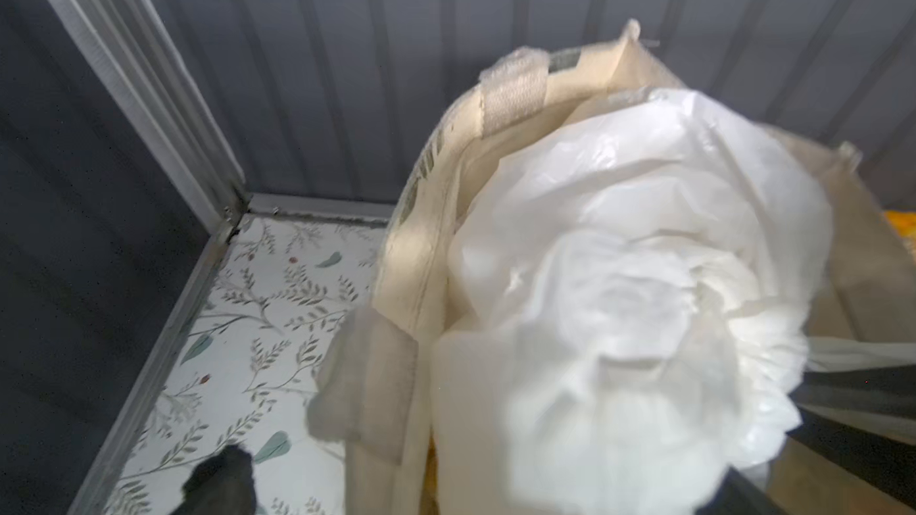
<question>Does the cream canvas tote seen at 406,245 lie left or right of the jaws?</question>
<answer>left</answer>
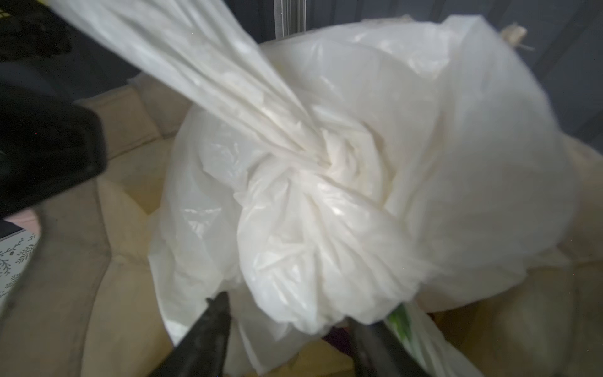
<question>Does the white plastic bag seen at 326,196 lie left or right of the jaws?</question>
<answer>right</answer>
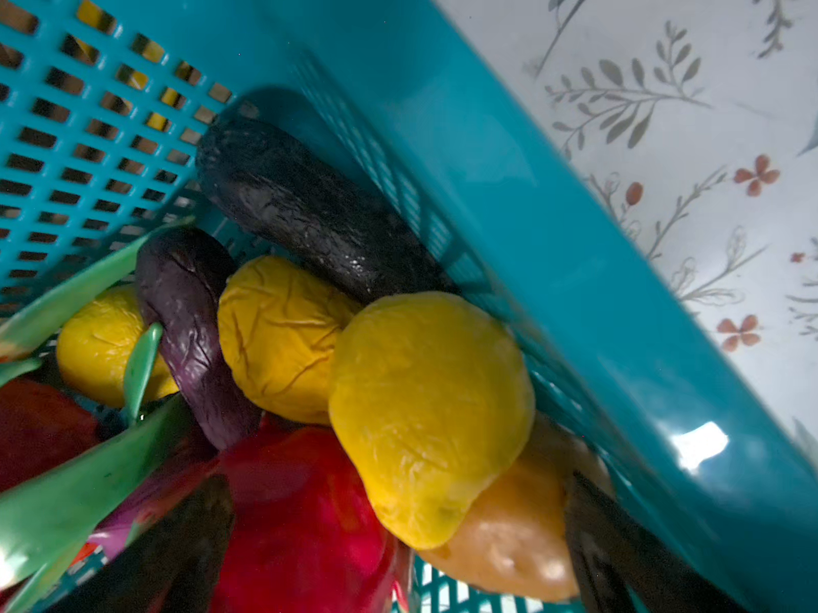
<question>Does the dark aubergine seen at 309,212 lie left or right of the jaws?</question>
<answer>left</answer>
